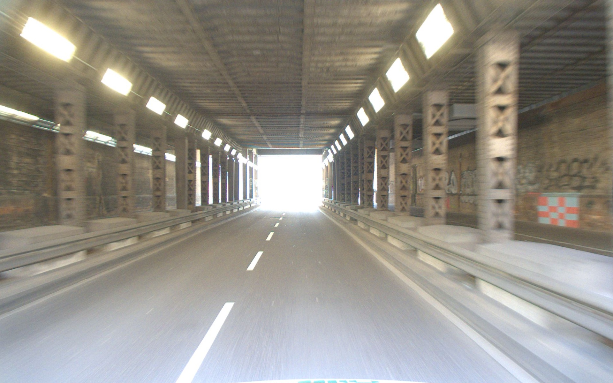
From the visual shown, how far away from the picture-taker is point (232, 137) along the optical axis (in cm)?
3252

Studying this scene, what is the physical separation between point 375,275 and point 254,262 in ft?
9.24

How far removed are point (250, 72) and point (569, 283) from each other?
37.4 feet

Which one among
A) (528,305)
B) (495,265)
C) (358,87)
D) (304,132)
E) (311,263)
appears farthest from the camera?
(304,132)

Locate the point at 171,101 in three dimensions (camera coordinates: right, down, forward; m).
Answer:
(-4.89, -2.90, 18.00)

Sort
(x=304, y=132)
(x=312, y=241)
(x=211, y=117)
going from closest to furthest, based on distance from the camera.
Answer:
(x=312, y=241) < (x=211, y=117) < (x=304, y=132)

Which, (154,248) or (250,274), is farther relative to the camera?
(154,248)

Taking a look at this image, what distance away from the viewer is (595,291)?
4.39 m

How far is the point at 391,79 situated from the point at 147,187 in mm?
27210

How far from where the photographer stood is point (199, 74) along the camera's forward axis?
14954 mm

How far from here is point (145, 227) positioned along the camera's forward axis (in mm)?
14347

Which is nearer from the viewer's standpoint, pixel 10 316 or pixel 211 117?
pixel 10 316

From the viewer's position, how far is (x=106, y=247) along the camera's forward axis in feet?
38.5

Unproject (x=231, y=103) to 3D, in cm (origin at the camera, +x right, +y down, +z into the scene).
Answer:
(-307, -309, 1970)

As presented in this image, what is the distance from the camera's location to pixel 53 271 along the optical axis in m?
8.85

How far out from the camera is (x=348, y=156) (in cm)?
3019

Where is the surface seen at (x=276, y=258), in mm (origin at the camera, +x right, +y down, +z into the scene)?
(-784, 1499, 11550)

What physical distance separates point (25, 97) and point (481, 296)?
1713cm

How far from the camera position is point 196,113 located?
72.0ft

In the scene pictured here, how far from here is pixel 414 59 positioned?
11.8 m

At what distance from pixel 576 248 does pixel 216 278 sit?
5652 mm

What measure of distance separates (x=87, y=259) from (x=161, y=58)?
542cm

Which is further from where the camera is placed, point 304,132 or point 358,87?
point 304,132
